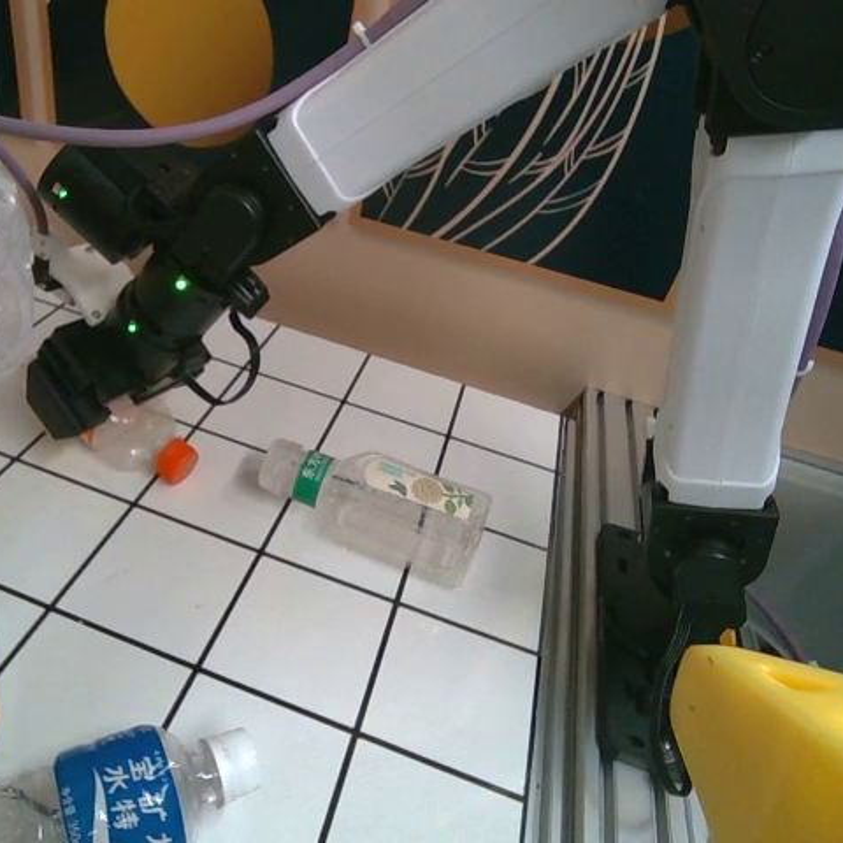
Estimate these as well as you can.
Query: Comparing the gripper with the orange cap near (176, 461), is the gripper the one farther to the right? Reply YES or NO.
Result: YES
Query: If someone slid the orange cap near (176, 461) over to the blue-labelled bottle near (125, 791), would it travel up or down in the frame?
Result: down
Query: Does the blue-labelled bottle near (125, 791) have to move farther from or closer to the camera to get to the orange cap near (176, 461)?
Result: farther
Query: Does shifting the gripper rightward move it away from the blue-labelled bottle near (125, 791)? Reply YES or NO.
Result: YES
